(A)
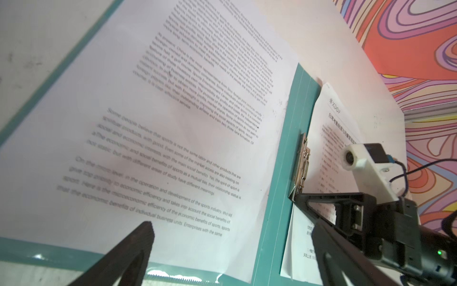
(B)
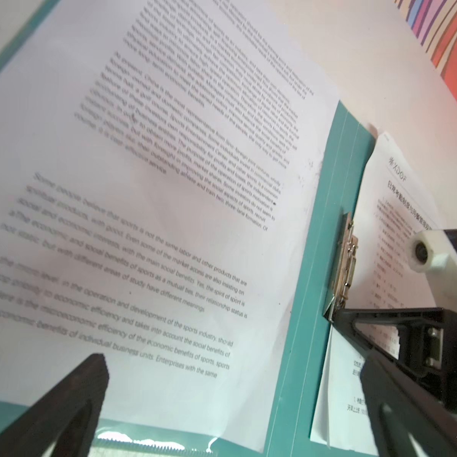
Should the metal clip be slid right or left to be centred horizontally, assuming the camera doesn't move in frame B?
Left.

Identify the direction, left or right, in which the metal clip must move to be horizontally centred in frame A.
Left.

